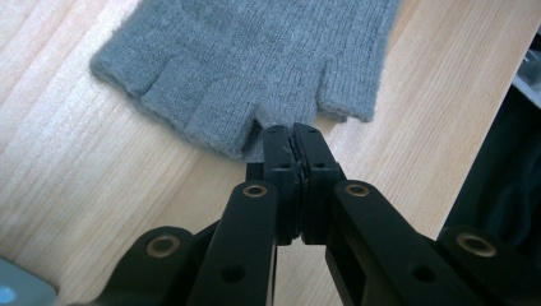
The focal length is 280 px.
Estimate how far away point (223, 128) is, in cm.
12.8
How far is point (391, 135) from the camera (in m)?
0.156
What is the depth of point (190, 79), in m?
0.131
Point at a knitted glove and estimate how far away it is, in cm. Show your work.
Location: (223, 64)
Endpoints: (106, 79), (378, 79)
Apparent span = 378 − 106 = 272 px
Physical span ≈ 13.4 cm
Distance from the camera = focal length × physical span ÷ apparent span = 280 × 13.4 ÷ 272 = 13.8 cm
